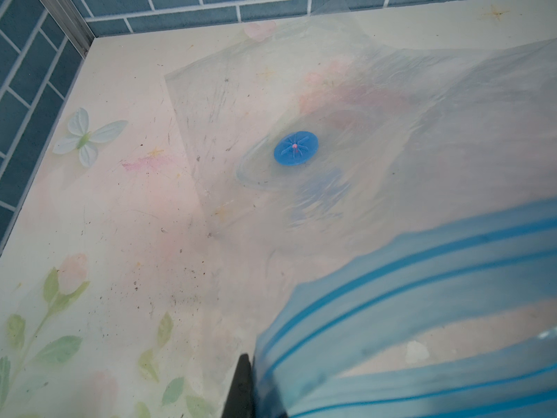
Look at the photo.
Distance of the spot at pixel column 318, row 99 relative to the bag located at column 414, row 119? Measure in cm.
11.9 centimeters
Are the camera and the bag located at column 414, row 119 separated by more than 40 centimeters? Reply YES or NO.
NO
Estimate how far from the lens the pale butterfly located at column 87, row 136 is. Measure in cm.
31.8 centimeters
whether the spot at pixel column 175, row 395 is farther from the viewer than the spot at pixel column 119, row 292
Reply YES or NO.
NO
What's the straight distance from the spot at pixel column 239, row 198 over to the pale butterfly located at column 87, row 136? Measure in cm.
25.0 centimeters
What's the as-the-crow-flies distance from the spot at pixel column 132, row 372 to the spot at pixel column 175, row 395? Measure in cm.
4.9 centimeters
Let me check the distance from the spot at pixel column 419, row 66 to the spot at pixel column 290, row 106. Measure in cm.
17.8 centimeters
